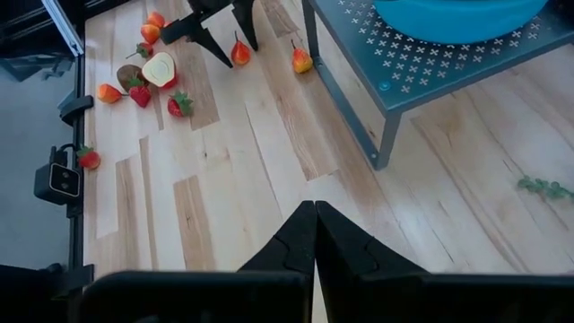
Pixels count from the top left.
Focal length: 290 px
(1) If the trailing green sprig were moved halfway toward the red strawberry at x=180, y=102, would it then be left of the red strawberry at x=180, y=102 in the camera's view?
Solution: No.
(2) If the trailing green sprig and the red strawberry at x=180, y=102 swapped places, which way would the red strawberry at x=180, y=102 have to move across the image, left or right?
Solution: Right.
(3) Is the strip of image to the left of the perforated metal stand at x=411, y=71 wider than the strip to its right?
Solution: Yes.
